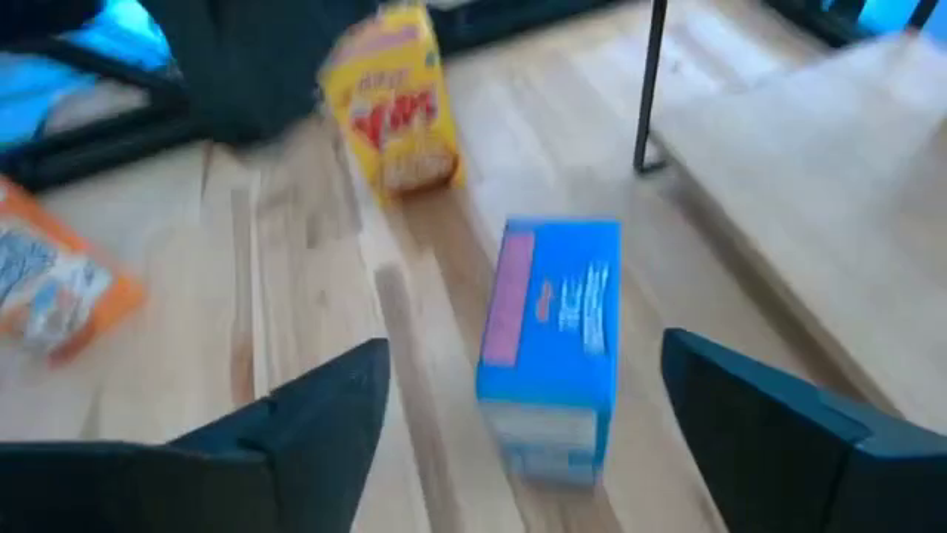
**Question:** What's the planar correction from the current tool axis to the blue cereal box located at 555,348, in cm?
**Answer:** right: 1cm, down: 2cm

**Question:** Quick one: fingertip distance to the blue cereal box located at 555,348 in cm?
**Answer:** 5cm

